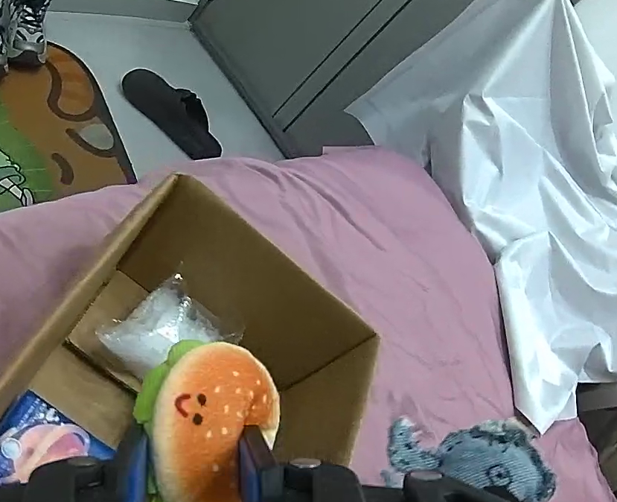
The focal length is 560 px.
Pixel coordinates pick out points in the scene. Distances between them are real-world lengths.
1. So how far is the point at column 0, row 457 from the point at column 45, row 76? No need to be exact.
Looks like 101 cm.
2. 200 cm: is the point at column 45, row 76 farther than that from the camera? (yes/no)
No
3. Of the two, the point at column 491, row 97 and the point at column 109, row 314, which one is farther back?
I'd go with the point at column 491, row 97.
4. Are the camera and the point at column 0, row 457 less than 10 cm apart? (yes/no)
No
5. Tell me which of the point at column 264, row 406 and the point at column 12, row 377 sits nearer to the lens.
Closer: the point at column 264, row 406
